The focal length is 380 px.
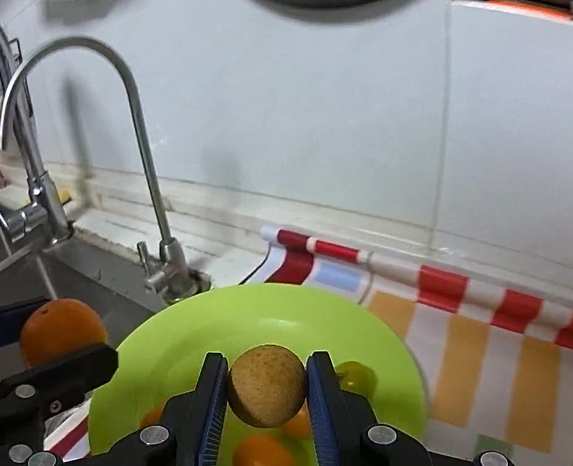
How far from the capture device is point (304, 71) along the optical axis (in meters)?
0.295

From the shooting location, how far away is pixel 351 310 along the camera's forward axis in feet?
0.940

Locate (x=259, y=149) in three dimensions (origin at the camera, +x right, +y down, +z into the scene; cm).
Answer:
(-2.5, -8.1, 35.9)

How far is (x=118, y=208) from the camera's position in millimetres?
508

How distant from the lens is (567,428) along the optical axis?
18.6cm

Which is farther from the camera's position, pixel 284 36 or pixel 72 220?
pixel 72 220

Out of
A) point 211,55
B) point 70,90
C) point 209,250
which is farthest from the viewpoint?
point 70,90

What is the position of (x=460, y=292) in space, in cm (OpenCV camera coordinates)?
(14.2, 4.6, 28.4)

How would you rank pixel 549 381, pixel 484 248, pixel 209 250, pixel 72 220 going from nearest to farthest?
pixel 549 381 → pixel 484 248 → pixel 209 250 → pixel 72 220

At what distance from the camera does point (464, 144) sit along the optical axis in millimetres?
258

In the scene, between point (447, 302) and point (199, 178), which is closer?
point (447, 302)

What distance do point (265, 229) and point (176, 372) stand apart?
0.536 feet

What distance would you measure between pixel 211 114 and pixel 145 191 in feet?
0.530

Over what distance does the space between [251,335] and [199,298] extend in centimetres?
5.6

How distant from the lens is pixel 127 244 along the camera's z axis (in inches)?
17.61

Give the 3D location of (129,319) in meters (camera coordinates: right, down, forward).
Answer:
(-0.156, 0.084, 0.348)

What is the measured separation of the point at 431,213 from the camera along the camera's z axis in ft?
0.982

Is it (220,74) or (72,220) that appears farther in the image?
(72,220)

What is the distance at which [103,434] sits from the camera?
19.4cm

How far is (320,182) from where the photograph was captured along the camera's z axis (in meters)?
0.343

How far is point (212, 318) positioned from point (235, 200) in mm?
150

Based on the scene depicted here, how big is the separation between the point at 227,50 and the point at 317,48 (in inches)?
3.57

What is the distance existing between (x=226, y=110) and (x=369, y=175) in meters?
0.152
